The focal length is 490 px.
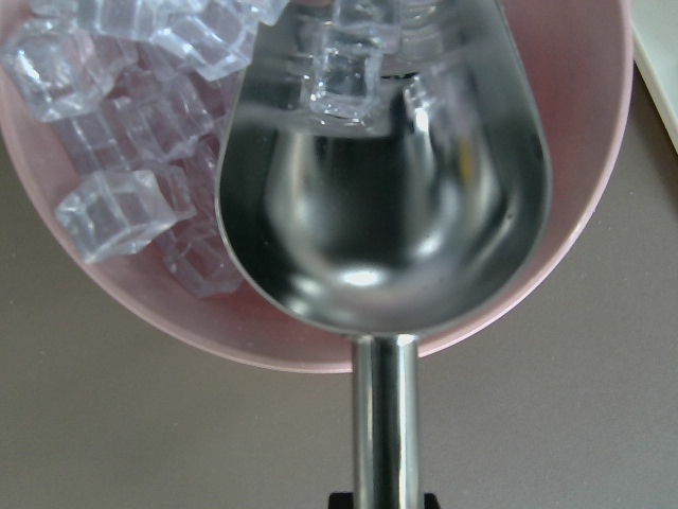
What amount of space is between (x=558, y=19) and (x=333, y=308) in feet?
0.481

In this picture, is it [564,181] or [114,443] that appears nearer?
[564,181]

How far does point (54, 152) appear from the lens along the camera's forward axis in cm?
15.4

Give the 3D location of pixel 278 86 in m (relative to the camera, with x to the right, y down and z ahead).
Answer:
(-0.019, -0.051, 0.150)

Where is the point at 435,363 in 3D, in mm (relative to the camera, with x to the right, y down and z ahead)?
(49, 57, 253)

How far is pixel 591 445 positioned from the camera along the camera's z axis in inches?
10.47

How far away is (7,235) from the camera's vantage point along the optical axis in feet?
0.734

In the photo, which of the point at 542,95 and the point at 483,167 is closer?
the point at 483,167

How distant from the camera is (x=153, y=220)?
166 mm

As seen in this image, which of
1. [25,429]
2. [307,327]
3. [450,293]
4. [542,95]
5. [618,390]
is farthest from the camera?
[618,390]

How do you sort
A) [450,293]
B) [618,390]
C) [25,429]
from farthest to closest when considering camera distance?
[618,390]
[25,429]
[450,293]

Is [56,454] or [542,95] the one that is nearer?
[542,95]

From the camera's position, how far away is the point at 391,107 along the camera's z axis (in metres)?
0.145

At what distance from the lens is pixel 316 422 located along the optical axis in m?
0.244

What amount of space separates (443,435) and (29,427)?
0.199m

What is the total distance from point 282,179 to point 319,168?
11 millimetres

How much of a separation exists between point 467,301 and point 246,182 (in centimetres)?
7.0

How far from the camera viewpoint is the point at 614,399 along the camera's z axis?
0.878ft

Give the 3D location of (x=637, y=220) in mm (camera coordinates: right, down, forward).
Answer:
(163, -18, 269)

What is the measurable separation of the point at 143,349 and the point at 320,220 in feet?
0.459

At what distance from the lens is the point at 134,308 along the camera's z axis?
0.146 meters

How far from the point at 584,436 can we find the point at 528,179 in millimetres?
189

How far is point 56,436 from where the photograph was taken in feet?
0.743
